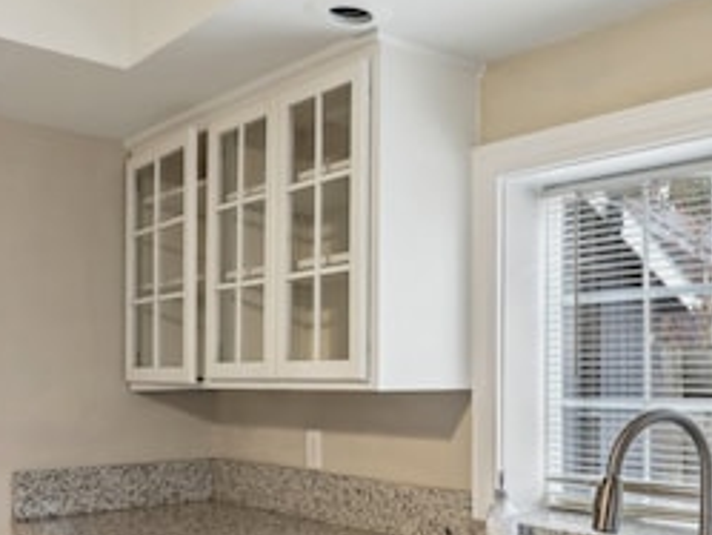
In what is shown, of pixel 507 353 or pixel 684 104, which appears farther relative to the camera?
pixel 507 353

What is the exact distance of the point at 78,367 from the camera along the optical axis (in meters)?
3.12

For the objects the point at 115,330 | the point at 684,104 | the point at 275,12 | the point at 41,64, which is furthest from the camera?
the point at 115,330

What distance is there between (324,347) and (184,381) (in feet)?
2.44

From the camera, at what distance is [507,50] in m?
2.18

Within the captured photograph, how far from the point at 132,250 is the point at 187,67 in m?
0.94

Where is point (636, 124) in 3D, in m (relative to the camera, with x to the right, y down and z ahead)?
(0.60, -0.31, 1.83)

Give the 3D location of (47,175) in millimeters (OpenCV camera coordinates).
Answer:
(-926, -268, 3143)

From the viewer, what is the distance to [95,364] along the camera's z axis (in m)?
3.15

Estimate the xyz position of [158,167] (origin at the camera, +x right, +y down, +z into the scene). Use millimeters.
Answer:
(-586, -302, 3072)

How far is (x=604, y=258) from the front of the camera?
6.94 feet

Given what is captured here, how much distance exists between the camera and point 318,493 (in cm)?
272

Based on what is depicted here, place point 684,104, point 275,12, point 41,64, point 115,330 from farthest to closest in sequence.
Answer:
point 115,330
point 41,64
point 275,12
point 684,104

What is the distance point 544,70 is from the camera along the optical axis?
2.12 metres

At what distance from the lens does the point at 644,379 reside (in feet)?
6.49

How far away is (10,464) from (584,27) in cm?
217

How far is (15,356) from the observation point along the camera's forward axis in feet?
9.93

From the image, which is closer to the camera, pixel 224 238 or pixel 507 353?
pixel 507 353

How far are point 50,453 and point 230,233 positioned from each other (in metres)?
0.98

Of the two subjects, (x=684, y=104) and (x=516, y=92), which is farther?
(x=516, y=92)

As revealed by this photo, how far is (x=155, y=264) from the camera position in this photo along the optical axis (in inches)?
121

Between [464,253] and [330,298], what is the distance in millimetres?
351

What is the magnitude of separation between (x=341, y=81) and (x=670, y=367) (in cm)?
104
